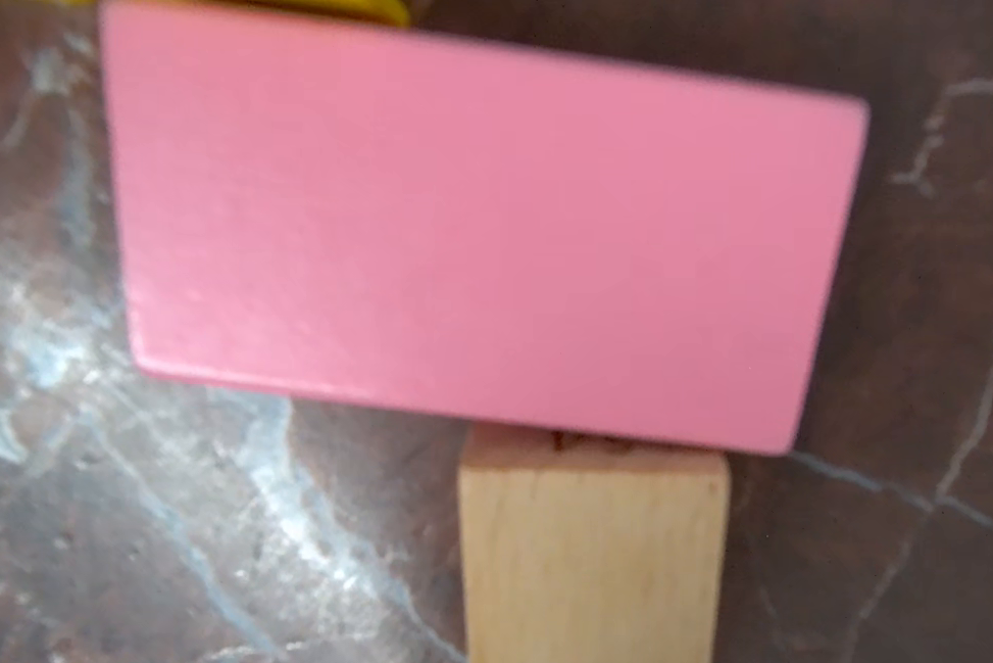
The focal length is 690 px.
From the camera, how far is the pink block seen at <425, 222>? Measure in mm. Estimated at 57 mm.
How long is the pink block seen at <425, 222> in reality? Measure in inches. Approximately 2.4 in.
